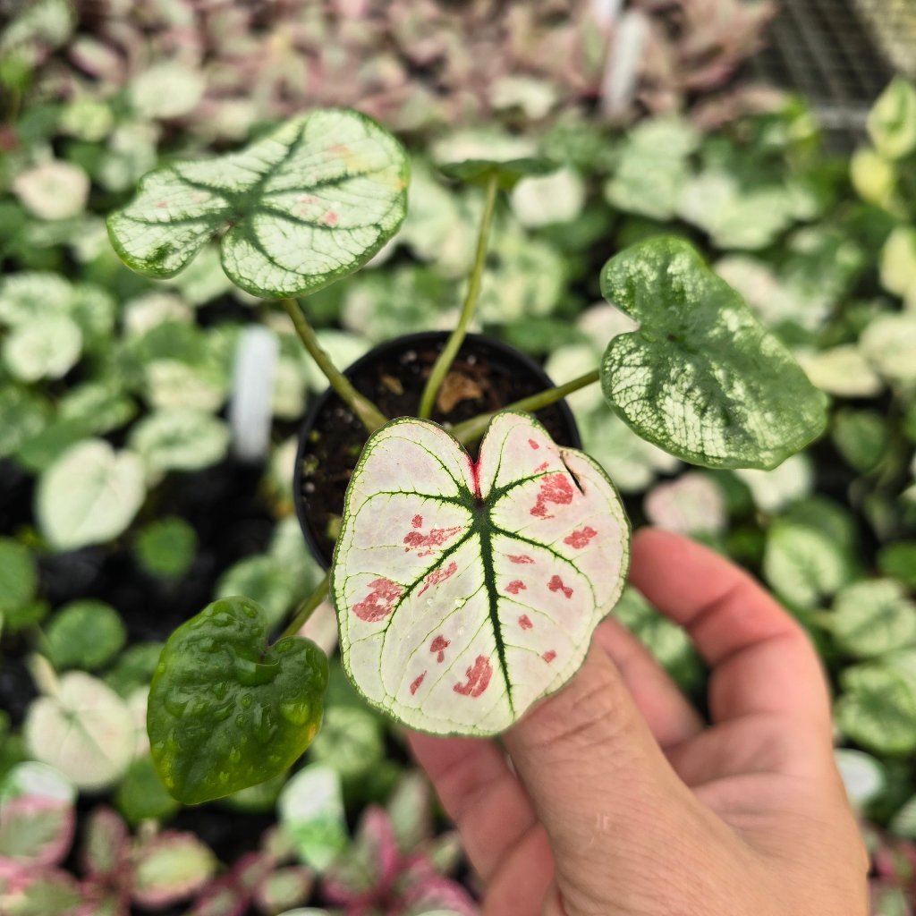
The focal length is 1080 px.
Any idea how wide the caladium plant at (416, 494) is in centimetres? Roughly is fine. Number only.
Answer: 12
For a 11 centimetres opening, is the nursery pot rim narrow enough? True or false?
Answer: true
closest to cam between the leaf stem at (466, 306) and the caladium plant at (416, 494)?
Answer: caladium plant
